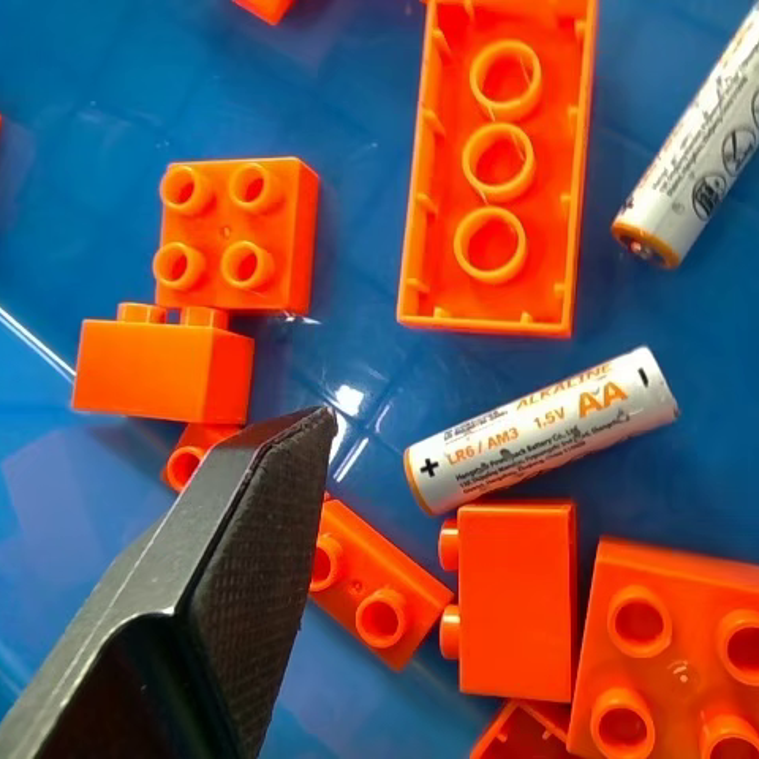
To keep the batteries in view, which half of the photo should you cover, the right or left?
left
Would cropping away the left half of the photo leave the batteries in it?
yes
